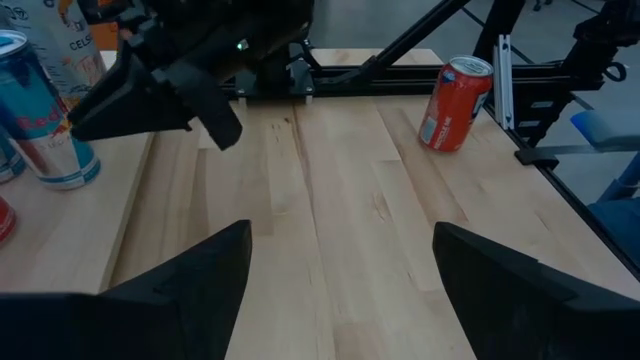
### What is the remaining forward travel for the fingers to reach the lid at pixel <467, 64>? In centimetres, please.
Roughly 33.3 cm

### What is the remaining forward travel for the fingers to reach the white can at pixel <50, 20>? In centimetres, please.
Roughly 23.6 cm

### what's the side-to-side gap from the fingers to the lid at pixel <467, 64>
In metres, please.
Right: 0.170 m

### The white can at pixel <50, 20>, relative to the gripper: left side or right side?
Left

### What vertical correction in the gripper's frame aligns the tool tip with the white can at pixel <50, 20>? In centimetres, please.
Up: 9.6 cm

